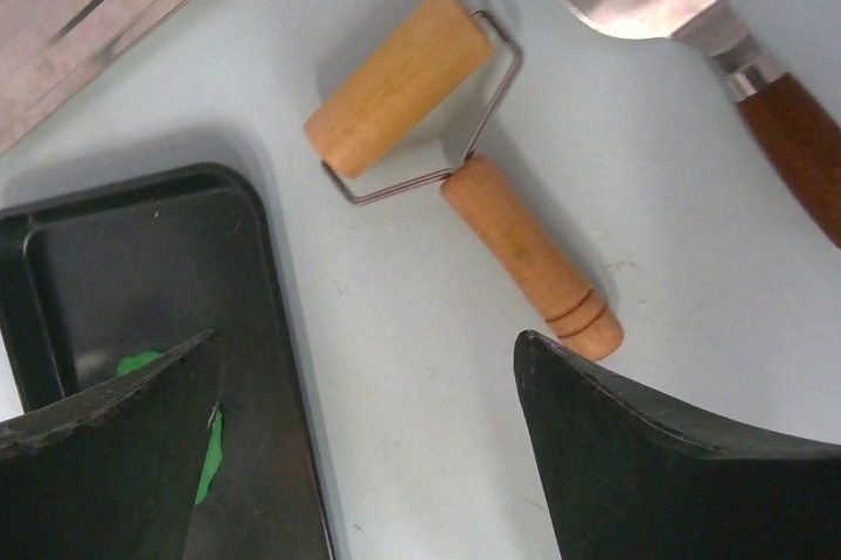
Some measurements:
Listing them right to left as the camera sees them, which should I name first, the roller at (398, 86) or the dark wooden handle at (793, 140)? the dark wooden handle
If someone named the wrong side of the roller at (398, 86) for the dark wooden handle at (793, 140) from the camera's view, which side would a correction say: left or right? right
